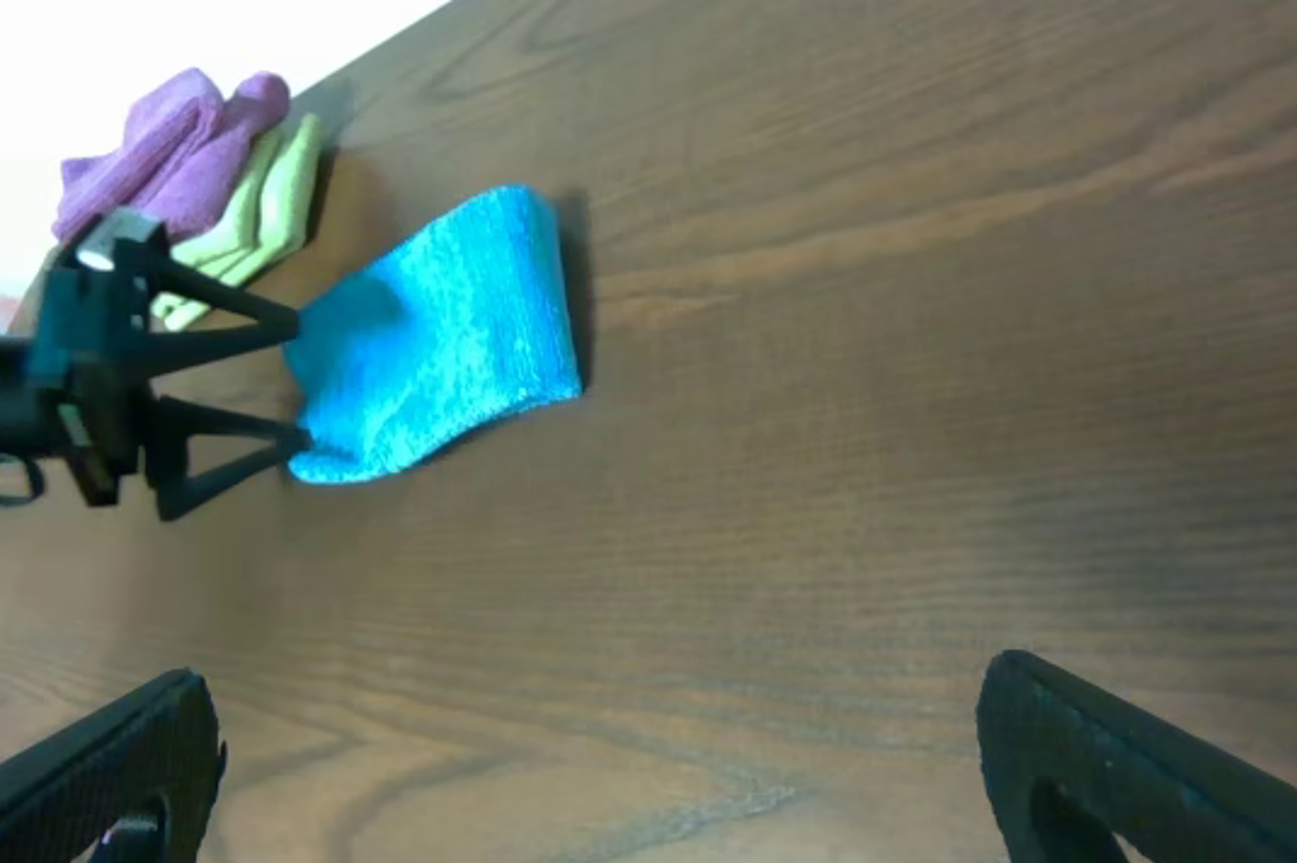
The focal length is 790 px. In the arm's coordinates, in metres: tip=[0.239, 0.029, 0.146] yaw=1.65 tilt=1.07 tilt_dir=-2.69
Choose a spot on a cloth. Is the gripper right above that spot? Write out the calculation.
Cloth: at (432, 350)
Where the gripper would land: (909, 815)
Gap right in the picture ≈ -0.171 m
Gap up in the picture ≈ 0.201 m
Picture right, in the arm's axes = (cos(yaw), sin(yaw)) = (cos(1.65), sin(1.65)) = (-0.079, 0.997)
Picture up, in the arm's axes = (-sin(yaw), cos(yaw)) = (-0.997, -0.079)
Move = gap right · picture right + gap up · picture up = -0.171 · (-0.079, 0.997) + 0.201 · (-0.997, -0.079) = (-0.187, -0.186) m
Goal = tip + move = (0.239, 0.029) + (-0.187, -0.186) = (0.052, -0.157) m
Length of the move = √((-0.187)² + (-0.186)²) = 0.264 m
Lined up (within 0.02 m)? 0.264 ≥ 0.02, so no
